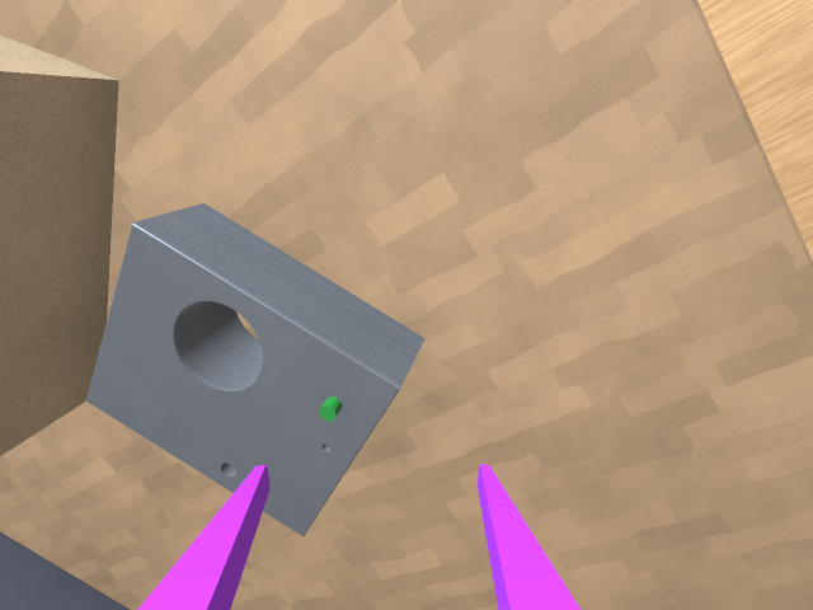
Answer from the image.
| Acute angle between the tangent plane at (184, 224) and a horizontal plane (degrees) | 90 degrees |
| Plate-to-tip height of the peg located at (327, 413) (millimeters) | 7 millimetres |
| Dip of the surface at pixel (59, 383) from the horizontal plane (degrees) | 90 degrees |
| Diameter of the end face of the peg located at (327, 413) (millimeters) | 8 millimetres |
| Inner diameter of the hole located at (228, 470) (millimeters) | 9 millimetres |
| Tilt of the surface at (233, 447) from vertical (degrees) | 90 degrees |
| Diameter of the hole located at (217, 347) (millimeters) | 45 millimetres |
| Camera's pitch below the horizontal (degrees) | 64 degrees |
